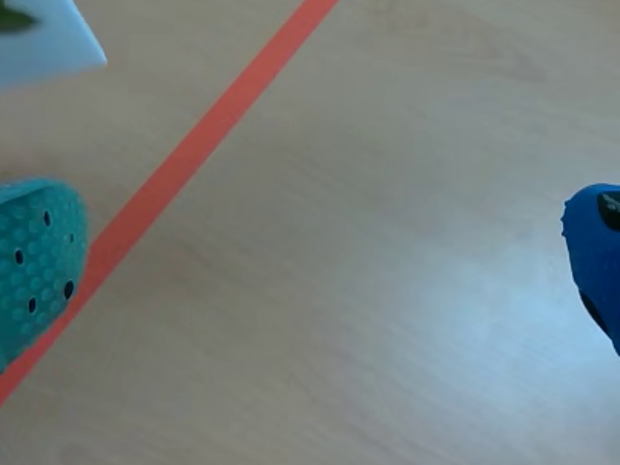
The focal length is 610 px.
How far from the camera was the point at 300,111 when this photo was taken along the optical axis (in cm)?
38.3

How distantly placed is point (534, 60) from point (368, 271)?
196mm

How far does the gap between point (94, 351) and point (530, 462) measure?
225 mm

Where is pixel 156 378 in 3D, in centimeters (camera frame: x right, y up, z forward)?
(-7.6, -7.2, 31.7)

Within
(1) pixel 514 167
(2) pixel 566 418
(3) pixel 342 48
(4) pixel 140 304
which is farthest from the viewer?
(3) pixel 342 48

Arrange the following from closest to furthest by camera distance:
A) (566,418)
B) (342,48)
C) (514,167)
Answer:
(566,418) → (514,167) → (342,48)

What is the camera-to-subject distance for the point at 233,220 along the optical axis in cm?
35.2

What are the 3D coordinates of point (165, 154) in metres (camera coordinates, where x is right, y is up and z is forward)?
(-0.086, 0.047, 0.372)

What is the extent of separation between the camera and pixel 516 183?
35.5 centimetres

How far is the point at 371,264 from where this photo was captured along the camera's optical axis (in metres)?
0.338

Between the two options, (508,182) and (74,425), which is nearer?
(74,425)

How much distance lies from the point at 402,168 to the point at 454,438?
0.512ft

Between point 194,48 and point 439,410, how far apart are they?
0.276 meters

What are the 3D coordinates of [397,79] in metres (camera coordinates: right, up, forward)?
(0.059, 0.102, 0.392)

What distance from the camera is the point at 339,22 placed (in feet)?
1.359

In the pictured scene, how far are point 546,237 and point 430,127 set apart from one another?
100mm

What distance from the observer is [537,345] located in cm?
31.4

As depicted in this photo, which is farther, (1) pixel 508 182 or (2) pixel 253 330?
(1) pixel 508 182

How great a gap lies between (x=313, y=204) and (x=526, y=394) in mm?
157

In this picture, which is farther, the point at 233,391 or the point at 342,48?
the point at 342,48

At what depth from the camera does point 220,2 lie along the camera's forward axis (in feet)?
1.395

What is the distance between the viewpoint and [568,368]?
0.308m

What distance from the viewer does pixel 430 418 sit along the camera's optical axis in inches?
11.89
